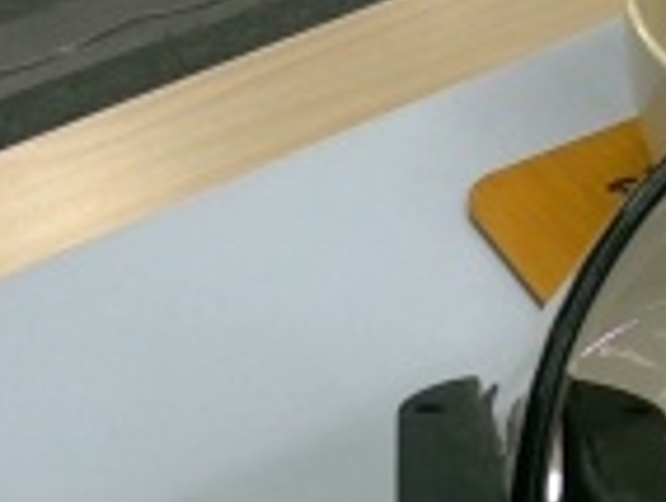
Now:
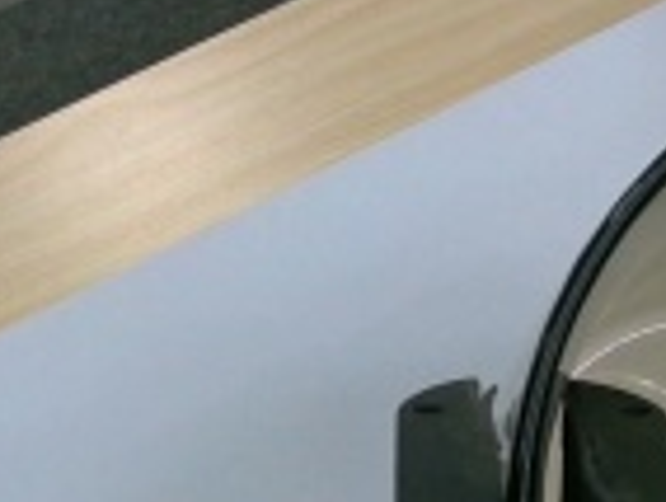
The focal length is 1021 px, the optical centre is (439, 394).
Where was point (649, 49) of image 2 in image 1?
[437, 122]
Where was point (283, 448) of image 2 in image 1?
[114, 407]
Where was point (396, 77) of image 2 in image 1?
[245, 146]
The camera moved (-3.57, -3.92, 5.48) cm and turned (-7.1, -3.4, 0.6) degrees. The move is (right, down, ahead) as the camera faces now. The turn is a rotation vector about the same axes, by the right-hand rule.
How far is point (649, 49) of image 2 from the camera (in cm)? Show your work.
Match in image 1: (437, 122)
Lens distortion: small
Without the rotation = (437, 122) rotated by (7.1, 3.4, -0.6) degrees = (495, -20)
Shift in x = 495 − 649 = -154 px
Pixels from centre = 495 − 439 = 56 px
Depth = (focal length × move right − pixels from centre × move ahead) / shift = (1021 × (-3.57) − 56 × 5.48) / (-154) = (-3644.97 − 306.88) / (-154) = -3951.85 / (-154) = 25.7 cm
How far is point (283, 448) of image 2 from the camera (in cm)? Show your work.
Match in image 1: (114, 407)
Lens distortion: small
Without the rotation = (114, 407) rotated by (7.1, 3.4, -0.6) degrees = (177, 284)
Shift in y = 284 − 448 = -164 px
Pixels from centre = 284 − 394 = -110 px
Depth = (focal length × move down − pixels from centre × move ahead) / shift = (1021 × (-3.92) − (-110) × 5.48) / (-164) = (-4002.32 − (-602.8)) / (-164) = -3399.52 / (-164) = 20.7 cm
